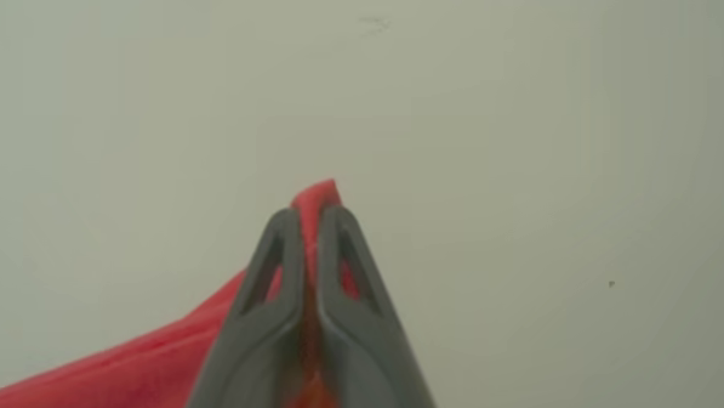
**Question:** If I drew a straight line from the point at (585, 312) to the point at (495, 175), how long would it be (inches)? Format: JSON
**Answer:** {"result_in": 5.7}

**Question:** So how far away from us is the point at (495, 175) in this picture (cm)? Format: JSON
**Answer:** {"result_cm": 53.7}

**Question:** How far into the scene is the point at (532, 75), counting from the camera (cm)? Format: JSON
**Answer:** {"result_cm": 52.9}

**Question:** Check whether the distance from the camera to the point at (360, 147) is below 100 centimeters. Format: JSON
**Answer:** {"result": true}

